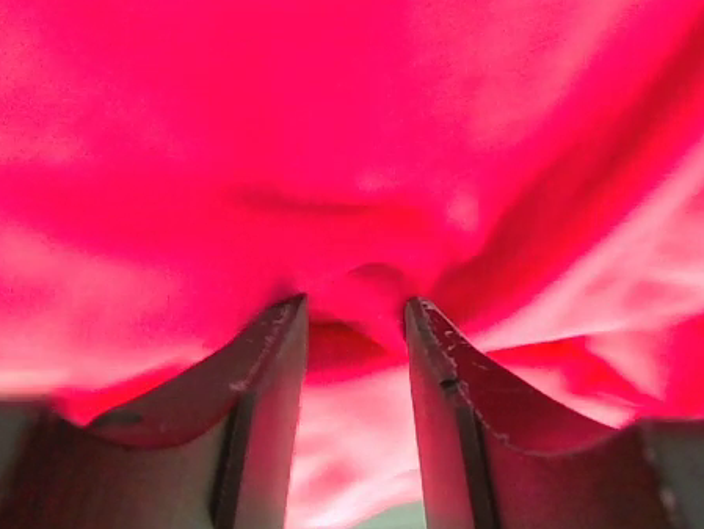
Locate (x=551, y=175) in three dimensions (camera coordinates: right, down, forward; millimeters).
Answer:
(44, -20, 132)

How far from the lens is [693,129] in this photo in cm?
12.2

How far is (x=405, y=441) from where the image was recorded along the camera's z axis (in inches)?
7.08

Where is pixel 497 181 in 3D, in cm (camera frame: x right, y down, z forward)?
(3.2, -1.8, 13.1)

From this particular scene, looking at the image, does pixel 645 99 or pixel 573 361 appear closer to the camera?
pixel 645 99

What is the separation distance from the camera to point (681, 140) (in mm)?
123

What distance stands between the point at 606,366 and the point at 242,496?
13.2 centimetres

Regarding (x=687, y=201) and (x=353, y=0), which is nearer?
(x=353, y=0)

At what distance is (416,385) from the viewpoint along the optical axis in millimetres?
126

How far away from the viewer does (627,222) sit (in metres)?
0.132

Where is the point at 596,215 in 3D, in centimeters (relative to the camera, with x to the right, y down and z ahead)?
(5.4, -1.1, 13.3)

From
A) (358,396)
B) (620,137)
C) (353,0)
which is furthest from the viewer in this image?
(358,396)

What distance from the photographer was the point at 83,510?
40 millimetres

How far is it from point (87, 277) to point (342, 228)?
0.181ft

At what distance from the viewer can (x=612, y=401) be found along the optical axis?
18.1 cm

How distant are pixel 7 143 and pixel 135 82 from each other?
2.6cm

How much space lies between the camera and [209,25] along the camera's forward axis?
0.343 feet

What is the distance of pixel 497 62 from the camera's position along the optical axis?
0.375 ft

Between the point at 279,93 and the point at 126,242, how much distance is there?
0.147ft

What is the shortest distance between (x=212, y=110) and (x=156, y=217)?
0.026 meters

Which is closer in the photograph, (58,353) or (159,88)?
(159,88)

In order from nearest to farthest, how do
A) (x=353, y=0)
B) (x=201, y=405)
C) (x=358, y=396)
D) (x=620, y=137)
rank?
(x=201, y=405) → (x=353, y=0) → (x=620, y=137) → (x=358, y=396)

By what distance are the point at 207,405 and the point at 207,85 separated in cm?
5.9
